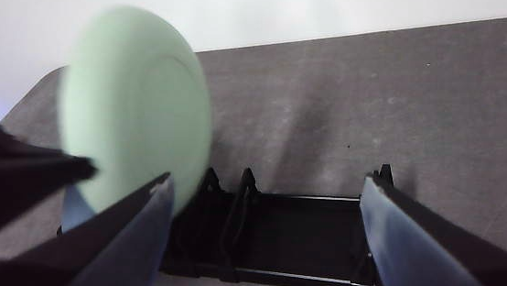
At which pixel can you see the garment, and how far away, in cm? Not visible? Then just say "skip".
skip
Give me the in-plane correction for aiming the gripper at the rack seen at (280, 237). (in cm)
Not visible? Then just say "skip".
right 1.5 cm, down 26.7 cm
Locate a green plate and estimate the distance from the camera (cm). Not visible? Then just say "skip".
(134, 108), 35.3 cm
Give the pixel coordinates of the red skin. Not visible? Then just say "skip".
skip
